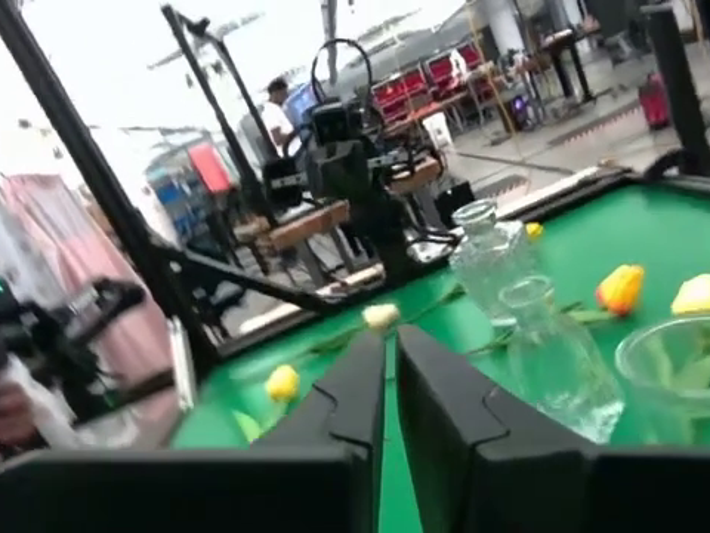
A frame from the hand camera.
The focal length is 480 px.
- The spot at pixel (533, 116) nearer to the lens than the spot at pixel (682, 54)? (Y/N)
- N
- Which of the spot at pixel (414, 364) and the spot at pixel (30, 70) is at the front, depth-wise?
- the spot at pixel (414, 364)
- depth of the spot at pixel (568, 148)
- 4.18 m
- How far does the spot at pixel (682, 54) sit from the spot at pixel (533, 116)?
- 2.97 m
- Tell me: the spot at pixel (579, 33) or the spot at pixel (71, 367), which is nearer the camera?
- the spot at pixel (71, 367)
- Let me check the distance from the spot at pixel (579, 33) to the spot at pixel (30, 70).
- 5.75 m
